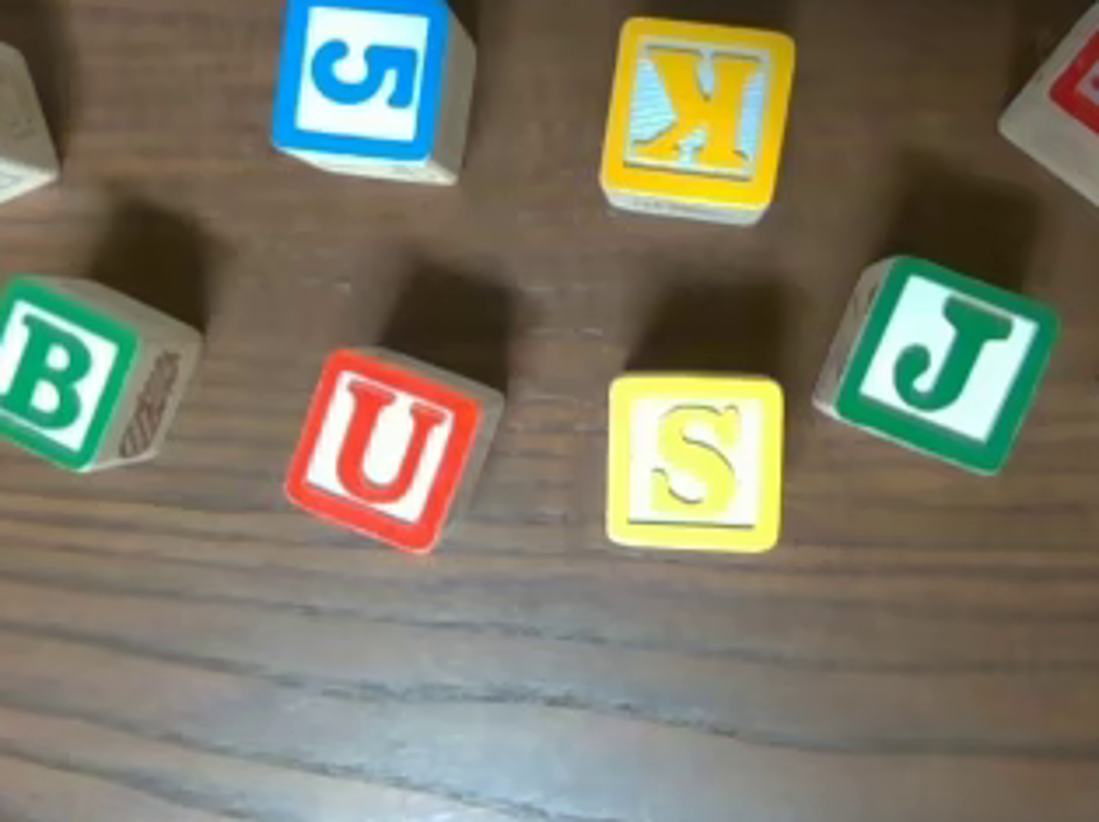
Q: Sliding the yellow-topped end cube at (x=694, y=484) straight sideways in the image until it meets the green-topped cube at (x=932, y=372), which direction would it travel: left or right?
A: right
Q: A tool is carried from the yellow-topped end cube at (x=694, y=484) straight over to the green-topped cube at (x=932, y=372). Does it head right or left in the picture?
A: right
